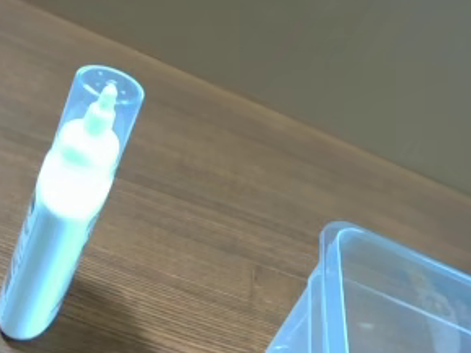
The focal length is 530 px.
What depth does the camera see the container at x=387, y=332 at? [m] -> 0.313 m
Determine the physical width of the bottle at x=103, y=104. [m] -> 0.027 m
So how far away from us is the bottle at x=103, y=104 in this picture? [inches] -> 8.7 in
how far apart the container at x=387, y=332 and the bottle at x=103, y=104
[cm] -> 21.3 cm
